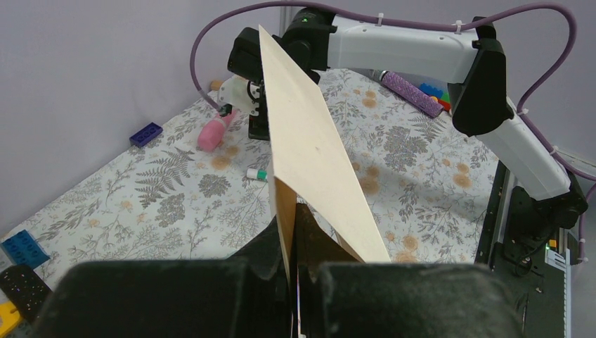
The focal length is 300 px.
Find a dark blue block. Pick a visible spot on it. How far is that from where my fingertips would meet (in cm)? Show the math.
Where the fingertips would meet: at (294, 210), depth ≈ 14.9 cm
Dark blue block: at (152, 130), depth ≈ 65.6 cm
Ahead = object depth − fingertip depth = 65.6 − 14.9 = 50.7 cm
Right of the fingertips ≈ -31.9 cm
Down from the fingertips ≈ -10.9 cm
Total distance = √(ahead² + right² + down²) = √(50.7² + (-31.9)² + (-10.9)²) = 60.9 cm
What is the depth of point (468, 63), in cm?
36.2
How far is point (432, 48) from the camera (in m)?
0.362
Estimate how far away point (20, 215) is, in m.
0.510
